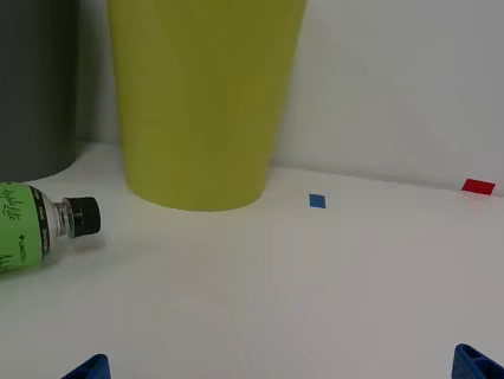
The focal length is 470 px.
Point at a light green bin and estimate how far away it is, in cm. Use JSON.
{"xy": [204, 79], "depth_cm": 40.9}
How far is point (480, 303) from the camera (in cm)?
40.5
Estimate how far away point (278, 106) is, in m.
0.48
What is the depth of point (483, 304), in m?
0.40
